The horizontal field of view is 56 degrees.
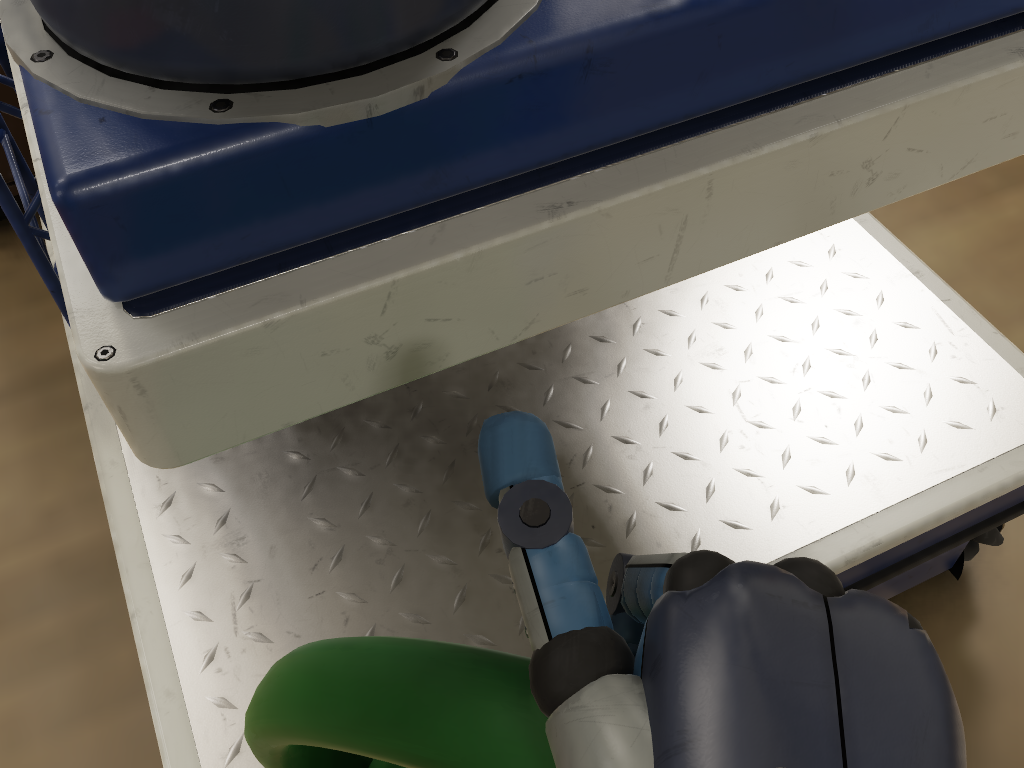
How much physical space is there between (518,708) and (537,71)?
0.161 metres

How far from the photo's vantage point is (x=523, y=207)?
10.66 inches

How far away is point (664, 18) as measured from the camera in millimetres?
260

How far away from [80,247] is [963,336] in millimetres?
600

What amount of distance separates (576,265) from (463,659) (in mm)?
131

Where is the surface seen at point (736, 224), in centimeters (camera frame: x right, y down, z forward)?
(7.1, -5.0, 30.3)

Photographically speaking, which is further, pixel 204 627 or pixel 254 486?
pixel 254 486

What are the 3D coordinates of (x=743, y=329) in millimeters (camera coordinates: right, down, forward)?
(163, -38, 675)

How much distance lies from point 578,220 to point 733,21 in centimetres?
7.1

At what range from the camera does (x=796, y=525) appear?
0.573 metres

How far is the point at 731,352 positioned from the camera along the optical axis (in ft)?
2.171

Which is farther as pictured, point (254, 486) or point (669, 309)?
point (669, 309)

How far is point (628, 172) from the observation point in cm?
27.9

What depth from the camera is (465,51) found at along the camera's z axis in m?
0.247

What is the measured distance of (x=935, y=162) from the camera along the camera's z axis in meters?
0.326

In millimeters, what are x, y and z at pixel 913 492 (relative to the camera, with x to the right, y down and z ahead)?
(245, 66, 585)

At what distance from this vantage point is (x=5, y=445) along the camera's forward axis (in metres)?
0.860

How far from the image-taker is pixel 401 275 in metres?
0.256

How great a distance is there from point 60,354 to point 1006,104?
33.81 inches

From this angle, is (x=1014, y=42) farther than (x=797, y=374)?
No

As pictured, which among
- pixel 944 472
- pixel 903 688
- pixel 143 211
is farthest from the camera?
pixel 944 472

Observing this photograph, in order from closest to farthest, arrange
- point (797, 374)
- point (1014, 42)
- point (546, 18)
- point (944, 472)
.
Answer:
1. point (546, 18)
2. point (1014, 42)
3. point (944, 472)
4. point (797, 374)

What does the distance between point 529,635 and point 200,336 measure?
0.124 metres
